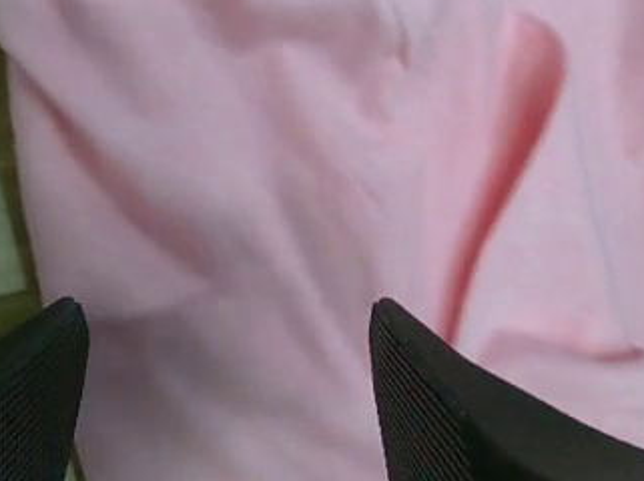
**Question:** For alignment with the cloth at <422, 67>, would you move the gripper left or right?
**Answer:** right

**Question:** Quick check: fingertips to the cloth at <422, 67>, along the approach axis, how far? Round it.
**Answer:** 6 centimetres

